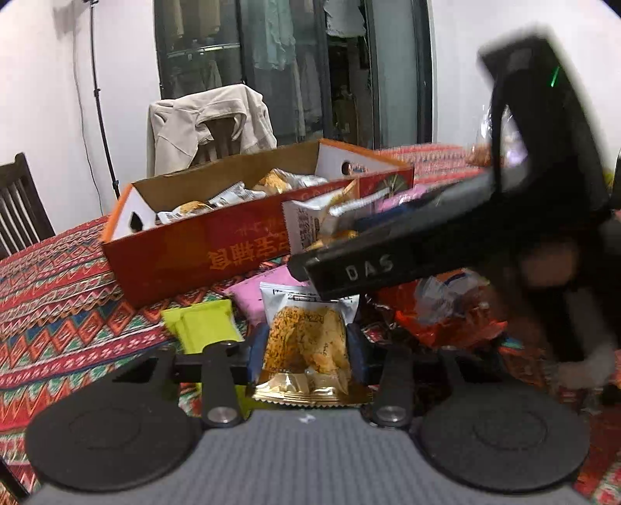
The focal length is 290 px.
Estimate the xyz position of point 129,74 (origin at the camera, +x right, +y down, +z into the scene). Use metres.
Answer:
(-1.008, -1.037, 1.152)

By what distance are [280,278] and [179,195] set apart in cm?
27.6

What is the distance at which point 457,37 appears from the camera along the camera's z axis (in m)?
1.898

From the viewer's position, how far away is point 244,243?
0.818 feet

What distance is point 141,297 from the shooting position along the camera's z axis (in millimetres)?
225

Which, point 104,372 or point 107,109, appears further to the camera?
point 107,109

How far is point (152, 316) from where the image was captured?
21.7cm

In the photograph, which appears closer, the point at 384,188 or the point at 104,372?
the point at 104,372

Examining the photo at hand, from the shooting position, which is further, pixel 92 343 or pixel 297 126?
pixel 297 126

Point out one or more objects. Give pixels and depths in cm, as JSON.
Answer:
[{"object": "green packet", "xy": [205, 322], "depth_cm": 18.2}, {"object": "orange cardboard box", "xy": [217, 252], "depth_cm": 24.1}]

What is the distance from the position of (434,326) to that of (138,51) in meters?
1.880

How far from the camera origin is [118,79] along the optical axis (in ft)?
3.666

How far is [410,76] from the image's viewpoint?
208.0 centimetres

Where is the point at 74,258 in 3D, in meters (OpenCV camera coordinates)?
(-0.344, -0.001, 0.324)

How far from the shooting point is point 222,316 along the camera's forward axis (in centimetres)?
18.9

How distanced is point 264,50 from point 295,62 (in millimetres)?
288

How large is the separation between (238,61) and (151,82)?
0.617 metres

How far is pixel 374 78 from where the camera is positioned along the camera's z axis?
1972mm
